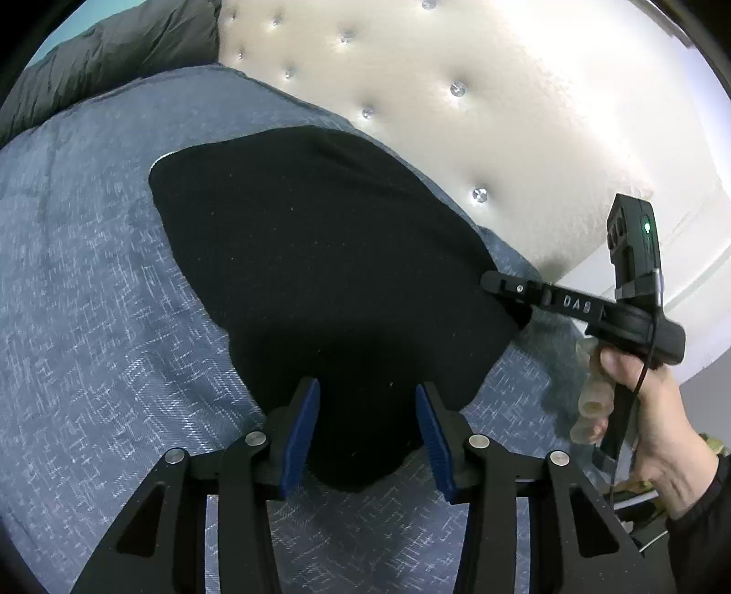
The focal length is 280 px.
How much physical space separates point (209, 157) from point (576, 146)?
0.35 meters

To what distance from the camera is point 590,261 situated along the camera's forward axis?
25.2cm

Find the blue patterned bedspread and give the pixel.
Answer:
[92,320]

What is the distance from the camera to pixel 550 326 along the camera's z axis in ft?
0.86

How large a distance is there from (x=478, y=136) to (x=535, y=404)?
282mm

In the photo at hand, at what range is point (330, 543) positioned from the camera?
0.11 meters

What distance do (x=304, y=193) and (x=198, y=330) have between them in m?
0.12

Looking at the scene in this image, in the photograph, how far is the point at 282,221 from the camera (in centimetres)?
16.7

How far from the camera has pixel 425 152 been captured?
303 millimetres

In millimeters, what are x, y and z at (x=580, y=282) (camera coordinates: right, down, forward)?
(266, -35, 273)

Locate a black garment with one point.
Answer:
[329,274]

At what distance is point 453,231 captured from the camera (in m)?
0.21

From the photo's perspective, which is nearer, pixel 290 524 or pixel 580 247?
pixel 290 524

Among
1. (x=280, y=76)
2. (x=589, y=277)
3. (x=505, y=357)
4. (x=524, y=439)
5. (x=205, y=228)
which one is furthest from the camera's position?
(x=280, y=76)

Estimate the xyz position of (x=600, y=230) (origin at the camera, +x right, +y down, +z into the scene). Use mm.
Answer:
(255, -88, 218)

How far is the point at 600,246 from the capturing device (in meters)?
0.23

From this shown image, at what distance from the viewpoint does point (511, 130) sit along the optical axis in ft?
0.74

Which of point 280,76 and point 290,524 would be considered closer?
point 290,524

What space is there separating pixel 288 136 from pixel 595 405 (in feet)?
1.18

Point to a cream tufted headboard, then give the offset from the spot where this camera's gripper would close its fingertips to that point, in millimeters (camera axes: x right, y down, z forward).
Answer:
(457, 92), offset (104, -282, 103)
